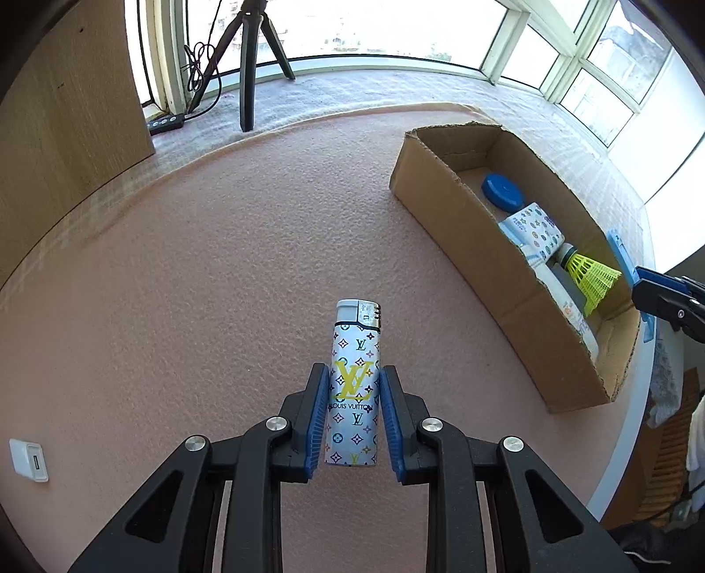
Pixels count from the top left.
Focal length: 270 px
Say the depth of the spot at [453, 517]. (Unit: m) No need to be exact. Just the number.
0.04
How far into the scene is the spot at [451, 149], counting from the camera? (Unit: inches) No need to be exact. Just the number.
9
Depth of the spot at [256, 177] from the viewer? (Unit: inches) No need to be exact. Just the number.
9
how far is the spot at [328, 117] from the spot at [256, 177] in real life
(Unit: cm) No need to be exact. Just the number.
14
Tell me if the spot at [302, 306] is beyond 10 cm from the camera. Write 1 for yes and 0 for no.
1
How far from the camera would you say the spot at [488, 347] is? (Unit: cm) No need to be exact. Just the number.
18
